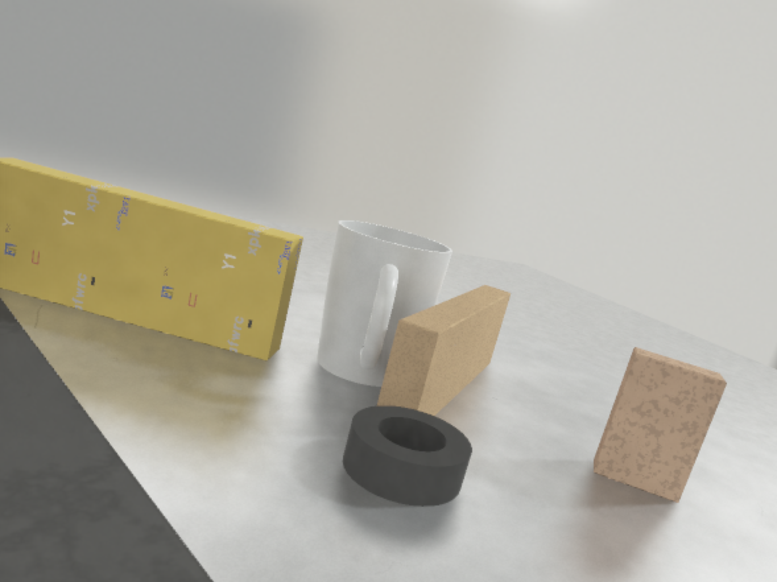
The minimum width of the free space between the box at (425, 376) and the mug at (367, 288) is 0.6 cm.
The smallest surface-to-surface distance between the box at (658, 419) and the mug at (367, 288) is 11.7 cm.
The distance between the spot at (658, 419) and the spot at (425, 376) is 12.4 cm.
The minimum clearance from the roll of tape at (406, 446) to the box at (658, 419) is 8.7 cm.
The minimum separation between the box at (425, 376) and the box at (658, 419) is 9.0 cm.
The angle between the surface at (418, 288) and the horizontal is 87 degrees.
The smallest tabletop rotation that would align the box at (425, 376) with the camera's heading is 20 degrees.
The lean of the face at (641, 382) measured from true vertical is 0 degrees.
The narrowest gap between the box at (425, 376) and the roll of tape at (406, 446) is 0.4 cm.
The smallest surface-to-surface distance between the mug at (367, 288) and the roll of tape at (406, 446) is 3.6 cm.
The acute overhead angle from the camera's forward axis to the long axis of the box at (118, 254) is 86 degrees.
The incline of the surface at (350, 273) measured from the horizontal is 87 degrees.
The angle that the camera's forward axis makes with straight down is 78 degrees.
